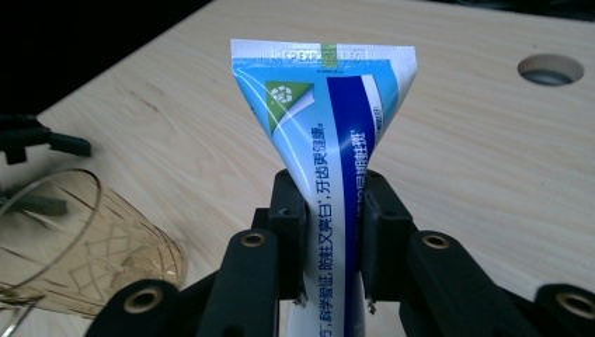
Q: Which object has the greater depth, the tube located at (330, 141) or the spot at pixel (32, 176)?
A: the spot at pixel (32, 176)
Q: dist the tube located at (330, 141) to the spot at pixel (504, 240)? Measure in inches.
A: 7.2 in
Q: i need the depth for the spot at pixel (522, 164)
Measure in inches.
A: 9.0 in
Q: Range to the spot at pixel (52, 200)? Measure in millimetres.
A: 202 mm
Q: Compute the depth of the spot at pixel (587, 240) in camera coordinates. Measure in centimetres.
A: 18.9 cm
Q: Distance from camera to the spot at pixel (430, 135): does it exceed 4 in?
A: yes
